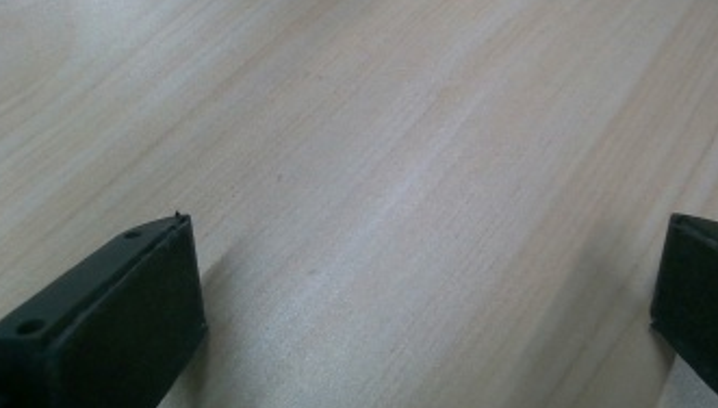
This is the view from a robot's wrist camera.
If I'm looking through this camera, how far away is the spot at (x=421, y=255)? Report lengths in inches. 5.0in
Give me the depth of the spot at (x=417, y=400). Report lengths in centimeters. 11.2cm
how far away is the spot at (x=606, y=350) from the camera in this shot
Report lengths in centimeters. 11.4cm
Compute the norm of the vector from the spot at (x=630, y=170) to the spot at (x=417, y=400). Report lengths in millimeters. 91mm
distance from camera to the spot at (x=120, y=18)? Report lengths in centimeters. 17.0cm
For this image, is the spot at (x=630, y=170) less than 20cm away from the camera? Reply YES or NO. YES
